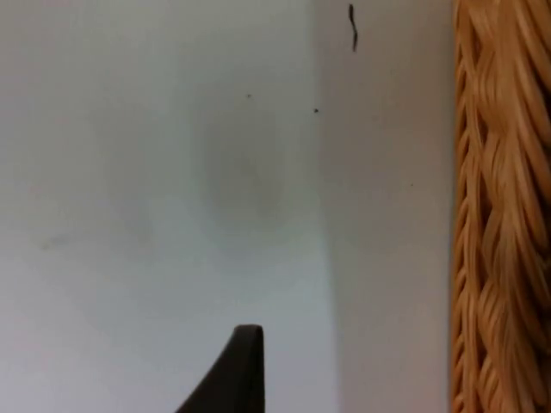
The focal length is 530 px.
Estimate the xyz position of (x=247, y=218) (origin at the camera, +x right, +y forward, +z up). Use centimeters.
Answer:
(-1.0, 16.4, -0.1)

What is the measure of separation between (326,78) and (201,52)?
0.125ft

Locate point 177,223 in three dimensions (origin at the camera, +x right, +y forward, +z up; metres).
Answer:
(-0.030, 0.158, -0.002)

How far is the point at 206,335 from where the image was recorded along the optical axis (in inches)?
6.64

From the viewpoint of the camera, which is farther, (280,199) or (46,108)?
(280,199)

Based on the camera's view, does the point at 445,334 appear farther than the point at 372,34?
Yes

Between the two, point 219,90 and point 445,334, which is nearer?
point 219,90

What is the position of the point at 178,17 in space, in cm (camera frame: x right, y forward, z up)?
(-2.7, 14.6, 5.5)

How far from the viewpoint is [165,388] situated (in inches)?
6.65

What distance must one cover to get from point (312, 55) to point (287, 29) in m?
0.010

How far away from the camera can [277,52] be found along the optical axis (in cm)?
15.5

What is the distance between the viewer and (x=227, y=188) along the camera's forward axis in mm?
160

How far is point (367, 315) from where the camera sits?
182mm

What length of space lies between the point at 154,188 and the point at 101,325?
0.146ft

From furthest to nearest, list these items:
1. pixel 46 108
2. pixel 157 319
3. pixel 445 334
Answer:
pixel 445 334
pixel 157 319
pixel 46 108

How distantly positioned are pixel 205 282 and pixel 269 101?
59 mm

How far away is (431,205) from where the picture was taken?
0.587 feet

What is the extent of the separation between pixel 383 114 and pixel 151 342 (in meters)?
0.102

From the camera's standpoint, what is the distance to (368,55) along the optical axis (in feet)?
0.531

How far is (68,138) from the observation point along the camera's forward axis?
14.6 centimetres

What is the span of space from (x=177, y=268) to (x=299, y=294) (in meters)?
0.041

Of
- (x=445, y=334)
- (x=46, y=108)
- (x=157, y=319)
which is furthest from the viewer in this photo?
(x=445, y=334)

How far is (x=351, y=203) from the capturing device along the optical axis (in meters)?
0.171
